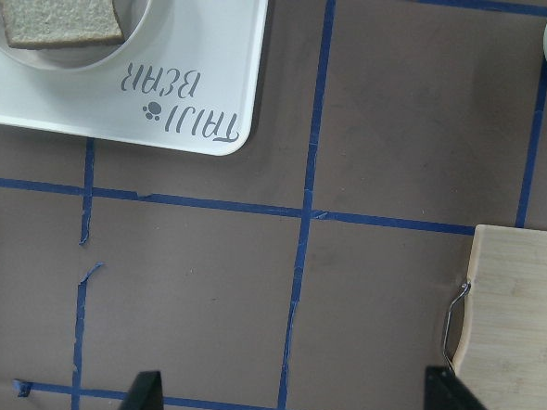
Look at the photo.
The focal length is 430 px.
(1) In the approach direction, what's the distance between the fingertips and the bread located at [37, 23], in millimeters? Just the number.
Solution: 289
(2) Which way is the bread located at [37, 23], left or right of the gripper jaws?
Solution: left
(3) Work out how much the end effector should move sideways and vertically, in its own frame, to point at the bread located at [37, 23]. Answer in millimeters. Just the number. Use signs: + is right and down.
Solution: [-231, -224]
